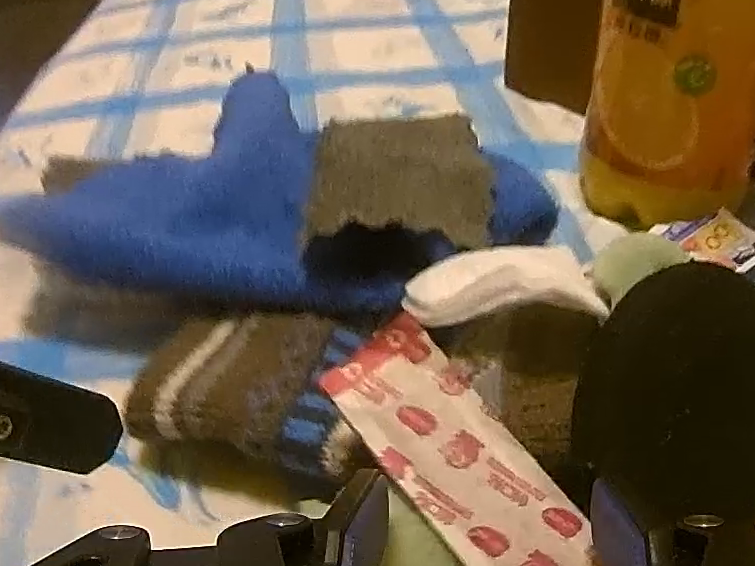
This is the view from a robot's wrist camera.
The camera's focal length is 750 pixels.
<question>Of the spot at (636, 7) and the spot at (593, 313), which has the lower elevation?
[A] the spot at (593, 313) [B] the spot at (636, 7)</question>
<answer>A</answer>
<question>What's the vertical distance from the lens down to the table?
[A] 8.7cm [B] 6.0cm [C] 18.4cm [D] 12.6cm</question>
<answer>C</answer>
